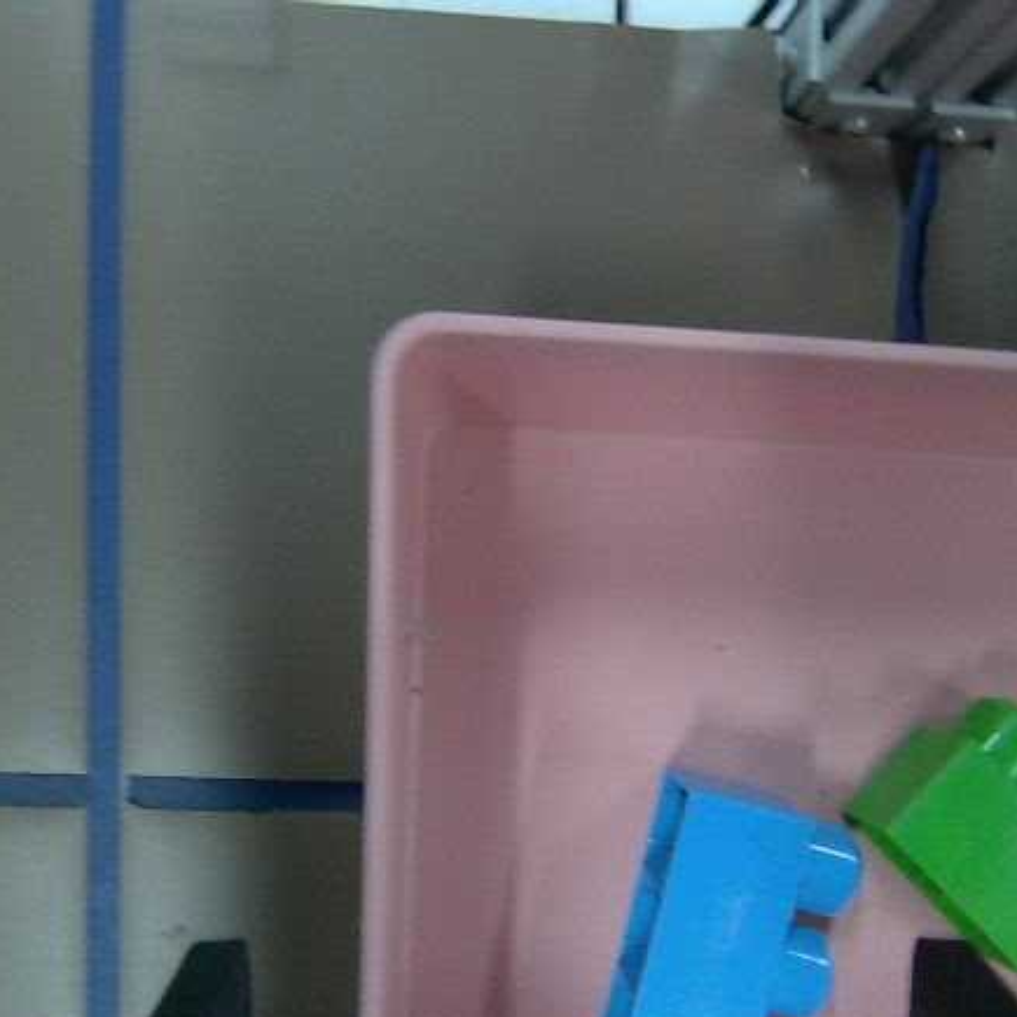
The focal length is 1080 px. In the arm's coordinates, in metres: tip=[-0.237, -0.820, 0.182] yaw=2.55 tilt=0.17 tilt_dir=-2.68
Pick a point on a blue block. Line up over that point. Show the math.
Blue block: pixel (718, 959)
Spot straight below the gripper: (504, 770)
Gap right in the picture ≈ 0.058 m
Gap up in the picture ≈ -0.052 m
Picture right, in the arm's axes = (cos(yaw), sin(yaw)) = (cos(2.55), sin(2.55)) = (-0.830, 0.558)
Picture up, in the arm's axes = (-sin(yaw), cos(yaw)) = (-0.558, -0.830)
Move = gap right × picture right + gap up × picture up = 0.058 × (-0.830, 0.558) + (-0.052) × (-0.558, -0.830) = (-0.019, 0.076) m
Goal = tip + move = (-0.237, -0.820) + (-0.019, 0.076) = (-0.256, -0.744) m
Distance to move = √((-0.019)² + 0.076²) = 0.078 m
Lined up before the move (within 0.02 m)? 0.078 ≥ 0.02, so no
